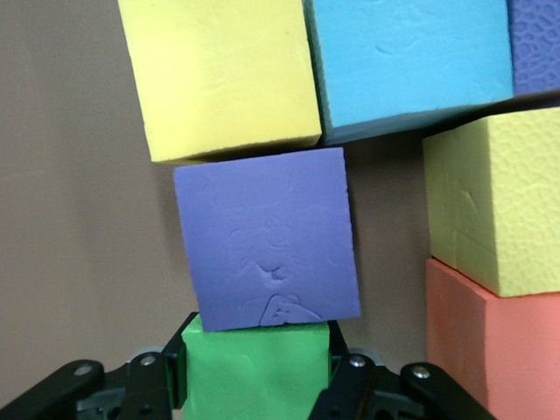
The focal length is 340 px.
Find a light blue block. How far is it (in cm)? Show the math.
Position in the image: (403, 65)
Edge pixels: (316, 72), (510, 56)
Apparent size = √((510 - 316)² + (72 - 56)²) = 195 px
True size ≈ 6.4 cm
Distance from the camera = focal length · true size / apparent size = 340 · 6.4 / 195 = 11.2 cm
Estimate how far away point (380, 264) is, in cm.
17.7
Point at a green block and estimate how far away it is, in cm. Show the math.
Position in the image: (267, 372)
Edge pixels: (187, 367), (329, 367)
Apparent size = 329 - 187 = 142 px
True size ≈ 5.2 cm
Distance from the camera = focal length · true size / apparent size = 340 · 5.2 / 142 = 12.5 cm
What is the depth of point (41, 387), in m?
0.099
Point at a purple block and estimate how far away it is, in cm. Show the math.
Position in the image: (265, 220)
Edge pixels: (257, 158), (279, 323)
Apparent size = √((279 - 257)² + (323 - 158)²) = 166 px
True size ≈ 5.9 cm
Distance from the camera = focal length · true size / apparent size = 340 · 5.9 / 166 = 12.1 cm
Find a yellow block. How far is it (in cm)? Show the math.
Position in the image: (222, 66)
Edge pixels: (137, 83), (309, 61)
Apparent size = √((309 - 137)² + (83 - 61)²) = 173 px
True size ≈ 5.8 cm
Distance from the camera = focal length · true size / apparent size = 340 · 5.8 / 173 = 11.4 cm
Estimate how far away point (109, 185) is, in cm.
18.0
